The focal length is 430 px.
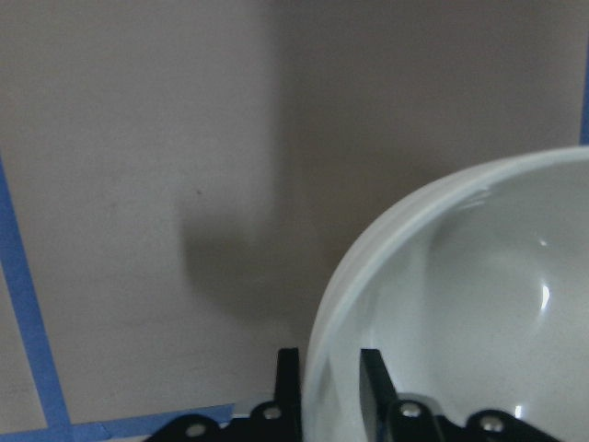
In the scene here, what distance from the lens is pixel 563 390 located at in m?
0.181

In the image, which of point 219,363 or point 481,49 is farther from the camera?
point 219,363

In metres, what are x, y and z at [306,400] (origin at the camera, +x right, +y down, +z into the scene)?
(0.003, 0.051, 0.123)

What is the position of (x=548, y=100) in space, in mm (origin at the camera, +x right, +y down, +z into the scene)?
(103, -50, 175)

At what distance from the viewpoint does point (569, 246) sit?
17.2 centimetres

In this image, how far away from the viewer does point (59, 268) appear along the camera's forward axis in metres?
0.169

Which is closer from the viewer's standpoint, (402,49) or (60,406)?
(402,49)

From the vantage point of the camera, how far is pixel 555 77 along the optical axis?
173 millimetres

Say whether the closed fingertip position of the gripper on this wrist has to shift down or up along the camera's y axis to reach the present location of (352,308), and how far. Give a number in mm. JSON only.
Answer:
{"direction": "up", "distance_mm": 23}

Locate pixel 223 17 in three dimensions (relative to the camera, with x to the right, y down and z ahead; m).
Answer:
(-0.027, -0.074, 0.154)

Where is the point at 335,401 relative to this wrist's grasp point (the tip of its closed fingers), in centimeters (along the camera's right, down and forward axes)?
(0.2, 1.2, 0.5)

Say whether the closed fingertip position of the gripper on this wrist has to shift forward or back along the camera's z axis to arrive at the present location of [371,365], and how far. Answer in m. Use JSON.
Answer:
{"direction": "back", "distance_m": 0.027}

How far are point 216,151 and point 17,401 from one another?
13.7 cm

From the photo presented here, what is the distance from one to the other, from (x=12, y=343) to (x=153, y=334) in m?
0.056

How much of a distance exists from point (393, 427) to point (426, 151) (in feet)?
0.362

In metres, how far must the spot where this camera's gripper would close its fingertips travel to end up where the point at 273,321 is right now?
0.036

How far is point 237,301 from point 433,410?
0.097 meters

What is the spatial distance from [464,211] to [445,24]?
0.072m

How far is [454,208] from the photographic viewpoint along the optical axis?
169 millimetres

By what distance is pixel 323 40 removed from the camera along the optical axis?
0.159 meters

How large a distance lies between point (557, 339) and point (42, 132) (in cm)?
22.2

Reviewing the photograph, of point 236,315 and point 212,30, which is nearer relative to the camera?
point 212,30

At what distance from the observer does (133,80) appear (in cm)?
15.5

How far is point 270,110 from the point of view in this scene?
163 millimetres

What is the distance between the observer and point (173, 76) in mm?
157
